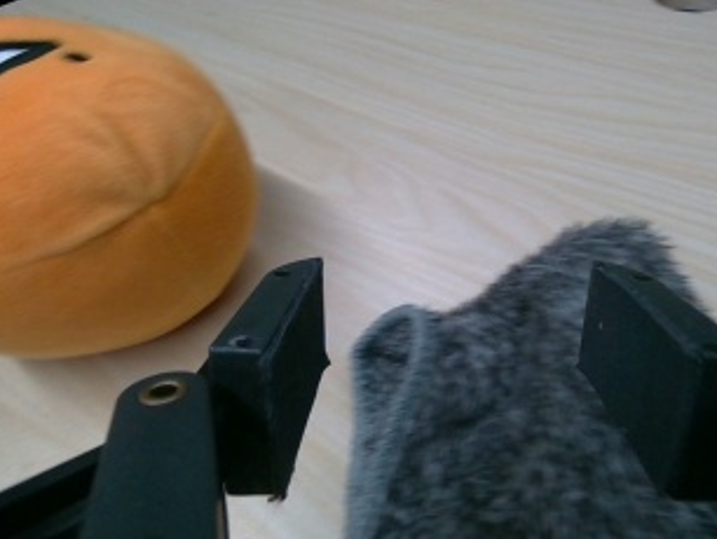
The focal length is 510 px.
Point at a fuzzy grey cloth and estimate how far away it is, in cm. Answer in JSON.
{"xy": [493, 458], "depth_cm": 14.0}
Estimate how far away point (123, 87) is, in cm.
15.1
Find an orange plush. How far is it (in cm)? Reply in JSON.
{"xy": [83, 188], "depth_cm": 13.9}
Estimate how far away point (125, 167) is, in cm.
14.4
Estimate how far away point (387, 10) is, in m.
0.39
